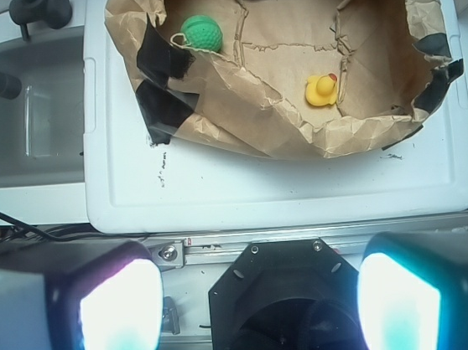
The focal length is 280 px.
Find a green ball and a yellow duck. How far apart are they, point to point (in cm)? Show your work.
Green ball: pixel (201, 32), depth: about 25.4 cm
Yellow duck: pixel (321, 91), depth: about 27.4 cm
Difference in the image plane: about 12.7 cm
Depth difference = 27.4 - 25.4 = 2.0 cm
Total distance = sqrt(difference in the image plane^2 + depth difference^2) = sqrt(12.7^2 + 2.0^2) = 12.9 cm
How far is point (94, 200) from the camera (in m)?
0.290
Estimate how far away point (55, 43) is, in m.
0.306
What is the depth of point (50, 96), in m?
0.303
